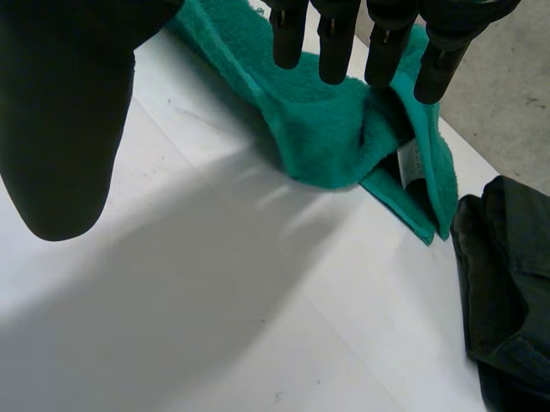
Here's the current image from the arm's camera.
1. Tell me how far into the scene pixel (122, 202) sits, measured from the camera. (in millimeters) Use a full sentence.
In camera coordinates, pixel (122, 202) has a depth of 172 millimetres.
2. What distance is pixel (32, 283) from the camera at, in millimeters? Use a full sentence.
Looking through the camera, pixel (32, 283) is about 136 millimetres away.
3. Which has the lower depth value, pixel (37, 387) or pixel (194, 51)? Use a full sentence.
In the depth comparison of pixel (37, 387) and pixel (194, 51), the closer one is pixel (37, 387).
4. Identify whichever of pixel (175, 355) and pixel (363, 47) lies farther from the camera. Use a full sentence.
In terms of distance to the camera, between pixel (175, 355) and pixel (363, 47) the larger belongs to pixel (363, 47).
5. How far off is pixel (122, 202) from pixel (363, 47), in millimeters? Tell me briefly.
Straight-line distance, pixel (363, 47) to pixel (122, 202): 575 millimetres.
6. What's the z-distance of pixel (169, 282) from the camera, in millimeters? Use a full sentence.
Pixel (169, 282) lies at roughly 162 millimetres from the camera.
7. How far would I have to move to get from pixel (169, 282) to pixel (32, 283) in a straight line, in millimeters? Use a full sentence.
Measured in 3D, the distance from pixel (169, 282) to pixel (32, 283) is 55 millimetres.
